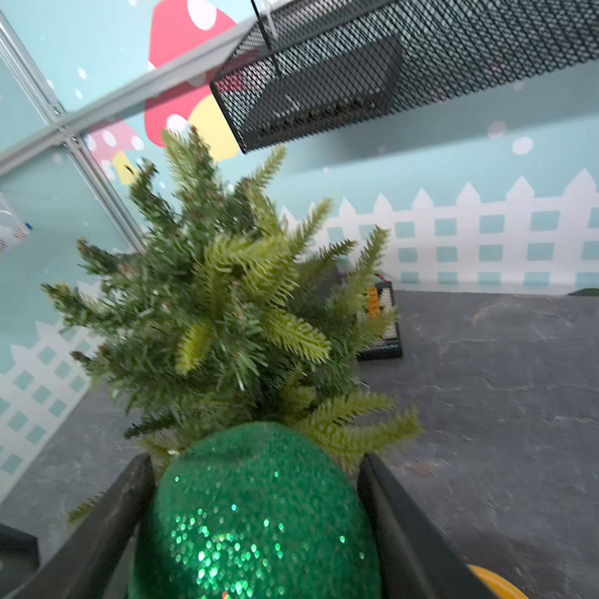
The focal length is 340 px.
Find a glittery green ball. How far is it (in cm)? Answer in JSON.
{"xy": [253, 528], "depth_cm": 6.5}
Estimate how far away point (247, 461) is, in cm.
7.6
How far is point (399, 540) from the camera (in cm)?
6.3
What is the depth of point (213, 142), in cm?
62.0
